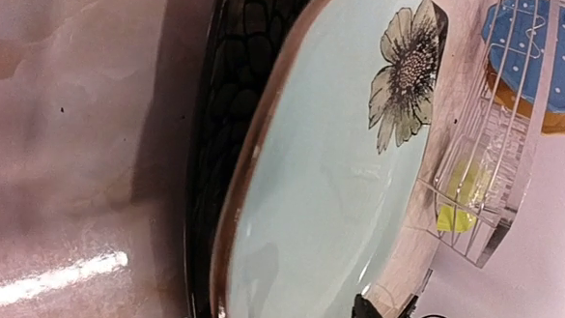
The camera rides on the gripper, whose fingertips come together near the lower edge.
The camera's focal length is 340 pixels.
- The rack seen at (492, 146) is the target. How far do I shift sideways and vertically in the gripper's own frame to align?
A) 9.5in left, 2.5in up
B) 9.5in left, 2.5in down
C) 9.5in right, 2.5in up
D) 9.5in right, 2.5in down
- D
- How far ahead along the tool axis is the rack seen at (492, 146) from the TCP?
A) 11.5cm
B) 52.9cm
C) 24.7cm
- C
